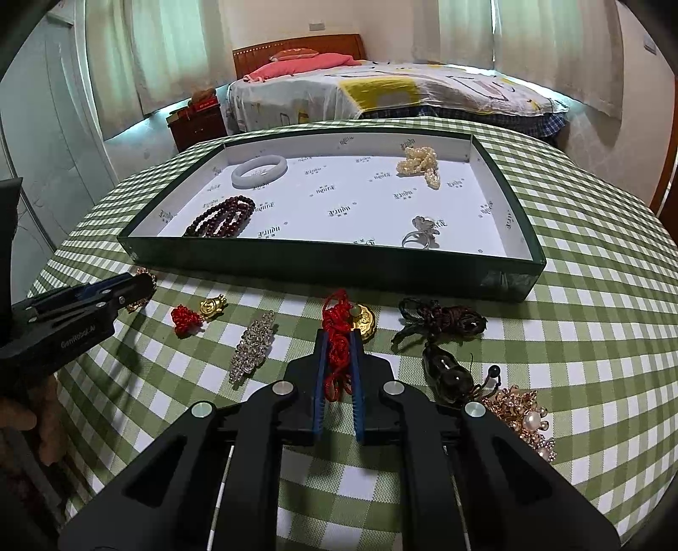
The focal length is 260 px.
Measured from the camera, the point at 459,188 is nine inches away.
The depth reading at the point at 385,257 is five inches.
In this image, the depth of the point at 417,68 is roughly forty inches.
